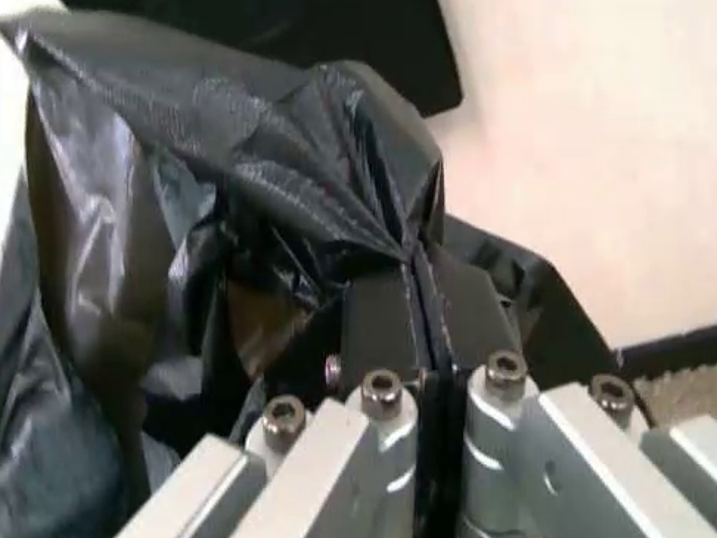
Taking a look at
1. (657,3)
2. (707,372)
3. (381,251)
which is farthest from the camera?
(707,372)

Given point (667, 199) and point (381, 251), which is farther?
point (667, 199)

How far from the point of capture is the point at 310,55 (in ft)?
1.426

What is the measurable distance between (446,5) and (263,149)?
361 mm

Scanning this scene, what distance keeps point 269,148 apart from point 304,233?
0.020m

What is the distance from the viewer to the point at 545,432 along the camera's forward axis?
78 mm

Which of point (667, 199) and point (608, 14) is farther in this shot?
point (667, 199)

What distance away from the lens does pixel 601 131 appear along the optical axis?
1.565ft

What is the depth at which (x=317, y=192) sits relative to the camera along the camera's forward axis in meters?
0.122

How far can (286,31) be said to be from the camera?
0.423 meters

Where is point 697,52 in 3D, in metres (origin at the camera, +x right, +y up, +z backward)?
(0.305, 0.146, -0.426)

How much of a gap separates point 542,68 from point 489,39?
0.185ft

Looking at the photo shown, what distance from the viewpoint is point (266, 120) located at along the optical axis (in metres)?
0.125

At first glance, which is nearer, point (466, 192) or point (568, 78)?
point (568, 78)

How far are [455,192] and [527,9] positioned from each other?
6.39 inches

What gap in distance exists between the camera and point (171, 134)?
0.425 feet

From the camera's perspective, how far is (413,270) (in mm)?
121

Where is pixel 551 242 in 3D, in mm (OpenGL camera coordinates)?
(224, 24, -557)

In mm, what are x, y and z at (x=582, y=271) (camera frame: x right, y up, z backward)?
(268, -2, -575)

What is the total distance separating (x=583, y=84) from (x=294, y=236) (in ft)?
1.383

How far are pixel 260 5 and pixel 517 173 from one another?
0.958 ft

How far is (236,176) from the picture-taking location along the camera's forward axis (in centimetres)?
12.4

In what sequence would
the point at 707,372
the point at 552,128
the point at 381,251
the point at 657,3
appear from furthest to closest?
the point at 707,372
the point at 552,128
the point at 657,3
the point at 381,251
